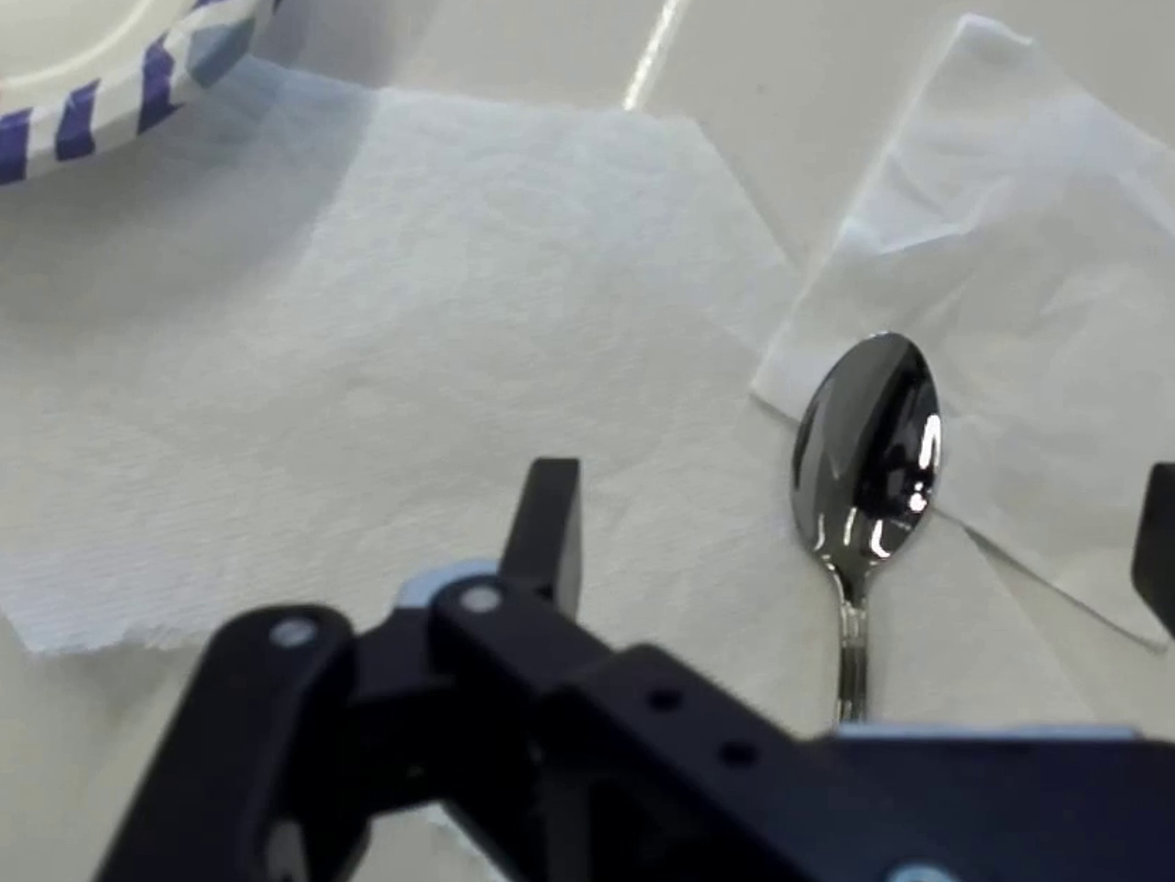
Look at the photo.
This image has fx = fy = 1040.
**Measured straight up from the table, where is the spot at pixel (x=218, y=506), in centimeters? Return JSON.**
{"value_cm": 0.0}

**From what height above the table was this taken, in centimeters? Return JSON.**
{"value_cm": 23.4}

